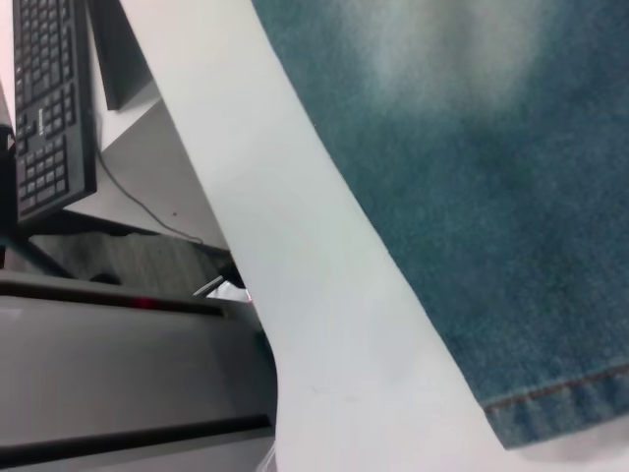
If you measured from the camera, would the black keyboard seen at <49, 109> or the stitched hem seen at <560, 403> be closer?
the stitched hem
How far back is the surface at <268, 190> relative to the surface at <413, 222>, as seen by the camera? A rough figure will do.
0.05 meters
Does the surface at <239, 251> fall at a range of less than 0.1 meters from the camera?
no
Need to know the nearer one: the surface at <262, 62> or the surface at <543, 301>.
the surface at <543, 301>
